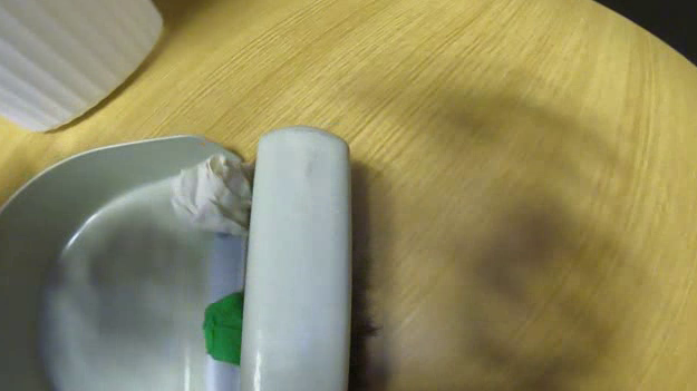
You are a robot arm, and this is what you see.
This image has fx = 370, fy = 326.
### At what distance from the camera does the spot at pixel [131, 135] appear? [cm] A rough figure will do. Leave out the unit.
22

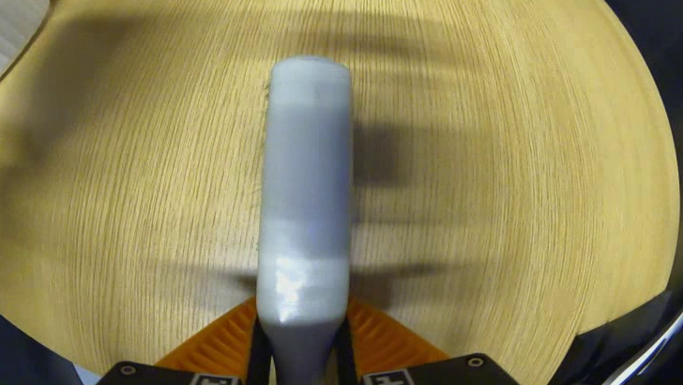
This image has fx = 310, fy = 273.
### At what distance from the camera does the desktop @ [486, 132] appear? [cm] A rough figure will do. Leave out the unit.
16

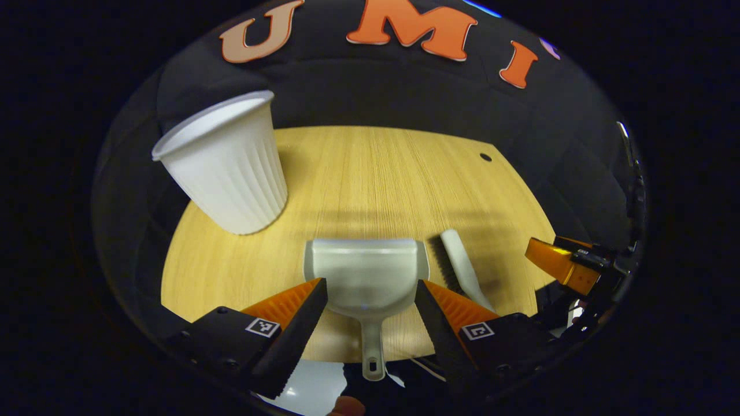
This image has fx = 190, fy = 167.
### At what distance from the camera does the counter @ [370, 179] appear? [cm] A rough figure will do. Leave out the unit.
36

